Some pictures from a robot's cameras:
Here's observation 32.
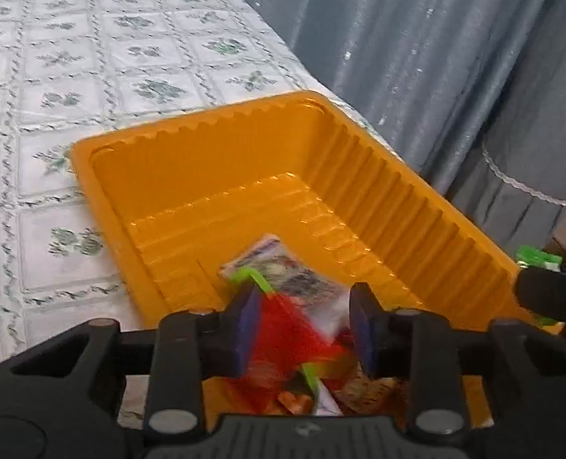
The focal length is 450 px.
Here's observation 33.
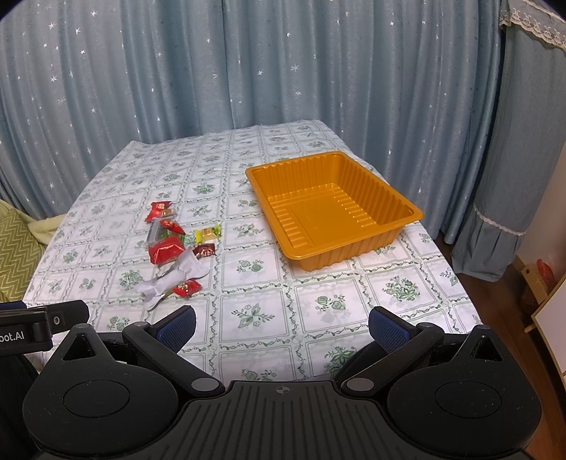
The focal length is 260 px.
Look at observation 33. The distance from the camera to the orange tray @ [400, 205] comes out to 387 mm.
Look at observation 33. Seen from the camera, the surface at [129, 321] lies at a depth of 327 mm.
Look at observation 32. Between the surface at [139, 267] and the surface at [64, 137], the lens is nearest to the surface at [139, 267].
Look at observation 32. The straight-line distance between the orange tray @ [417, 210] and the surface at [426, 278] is 50 mm.
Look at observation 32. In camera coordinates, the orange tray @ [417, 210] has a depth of 318 mm.
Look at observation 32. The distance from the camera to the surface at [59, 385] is 69 mm.
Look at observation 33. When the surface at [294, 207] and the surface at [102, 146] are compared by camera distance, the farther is the surface at [102, 146].
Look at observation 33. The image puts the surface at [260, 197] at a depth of 421 mm.
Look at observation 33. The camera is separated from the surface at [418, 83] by 915 mm.
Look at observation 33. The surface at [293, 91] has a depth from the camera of 885 mm.
